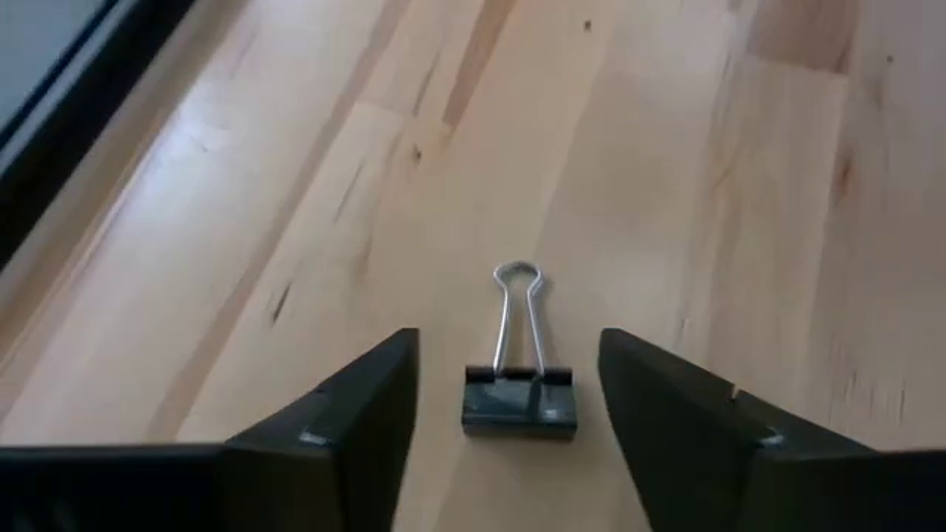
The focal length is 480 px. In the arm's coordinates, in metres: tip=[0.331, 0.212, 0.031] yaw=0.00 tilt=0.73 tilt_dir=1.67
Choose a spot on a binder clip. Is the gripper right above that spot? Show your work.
Binder clip: pixel (518, 398)
Where the gripper would land: (521, 380)
Gap right in the image ≈ -0.001 m
Gap up in the image ≈ -0.006 m
Image right, in the arm's axes = (cos(yaw), sin(yaw)) = (cos(0.00), sin(0.00)) = (1.000, 0.000)
Image up, in the arm's axes = (-sin(yaw), cos(yaw)) = (0.000, 1.000)
Move = gap right × image right + gap up × image up = -0.001 × (1.000, 0.000) + (-0.006) × (0.000, 1.000) = (-0.001, -0.006) m
Target = tip + move = (0.331, 0.212) + (-0.001, -0.006) = (0.330, 0.206) m
Distance to move = √((-0.001)² + (-0.006)²) = 0.006 m
Lined up (within 0.02 m)? 0.006 < 0.02, so yes
